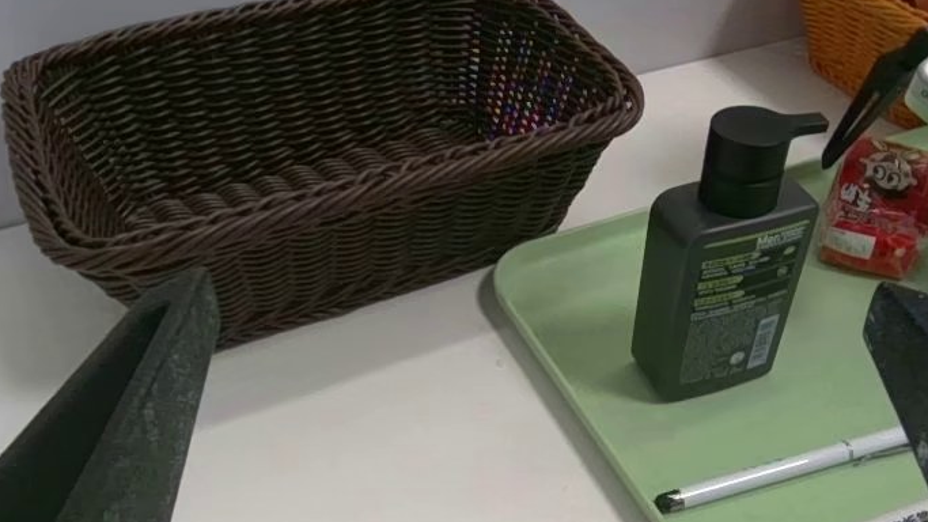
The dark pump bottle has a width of 6.7 centimeters.
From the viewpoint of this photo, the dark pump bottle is 34.8 centimeters away.
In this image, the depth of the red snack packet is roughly 46.6 centimeters.
